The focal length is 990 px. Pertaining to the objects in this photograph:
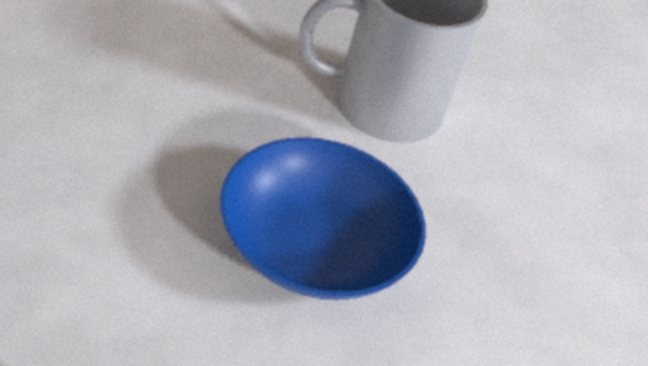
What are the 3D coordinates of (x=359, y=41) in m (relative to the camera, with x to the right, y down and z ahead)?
(0.024, -0.095, 0.677)

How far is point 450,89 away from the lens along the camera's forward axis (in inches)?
27.25

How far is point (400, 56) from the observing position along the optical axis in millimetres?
657

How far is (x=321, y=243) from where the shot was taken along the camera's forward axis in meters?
0.630

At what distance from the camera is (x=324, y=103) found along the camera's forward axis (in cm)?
72.5

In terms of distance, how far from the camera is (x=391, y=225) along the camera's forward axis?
0.639 metres

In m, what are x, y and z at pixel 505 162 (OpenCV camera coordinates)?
(0.123, -0.015, 0.720)

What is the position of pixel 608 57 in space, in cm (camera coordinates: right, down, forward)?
(22.1, -10.0, 82.6)

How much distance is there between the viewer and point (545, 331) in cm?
62.6

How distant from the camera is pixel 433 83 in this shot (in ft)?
2.214

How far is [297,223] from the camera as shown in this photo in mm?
637

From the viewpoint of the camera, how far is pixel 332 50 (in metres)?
0.768
